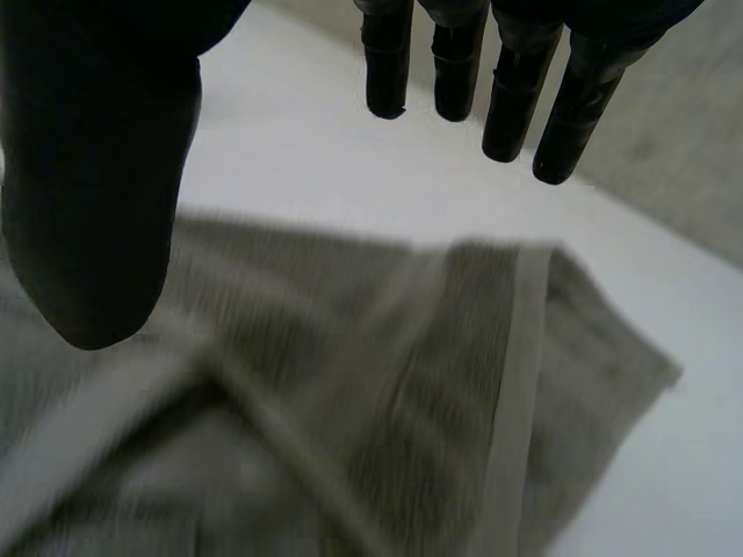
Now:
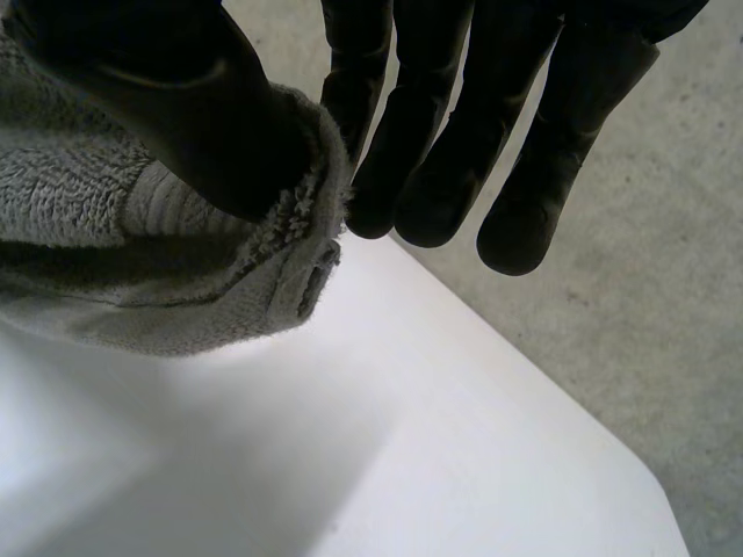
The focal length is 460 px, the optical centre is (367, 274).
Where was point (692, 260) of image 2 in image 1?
out of view
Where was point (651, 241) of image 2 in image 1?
out of view
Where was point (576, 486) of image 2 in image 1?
out of view
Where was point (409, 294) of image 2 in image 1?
[616, 241]
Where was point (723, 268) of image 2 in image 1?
out of view
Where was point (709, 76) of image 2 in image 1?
out of view
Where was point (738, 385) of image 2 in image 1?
out of view
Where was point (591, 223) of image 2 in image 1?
out of view
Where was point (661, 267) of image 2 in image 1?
out of view
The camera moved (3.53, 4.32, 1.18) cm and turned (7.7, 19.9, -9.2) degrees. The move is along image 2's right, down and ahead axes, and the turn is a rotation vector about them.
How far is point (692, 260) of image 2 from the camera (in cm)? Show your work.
Same point in image 1: out of view, so can't triangulate
Depth: about 55.8 cm
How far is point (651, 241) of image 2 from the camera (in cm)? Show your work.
Same point in image 1: out of view, so can't triangulate
Depth: about 57.2 cm
